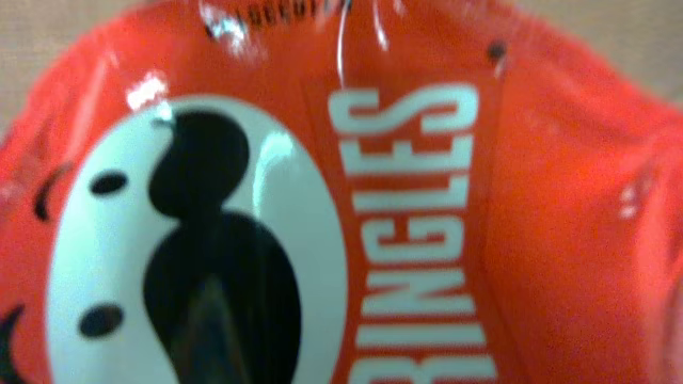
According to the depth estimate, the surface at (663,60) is 36 cm from the camera.
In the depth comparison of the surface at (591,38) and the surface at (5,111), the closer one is the surface at (5,111).
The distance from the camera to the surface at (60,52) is 24 cm.
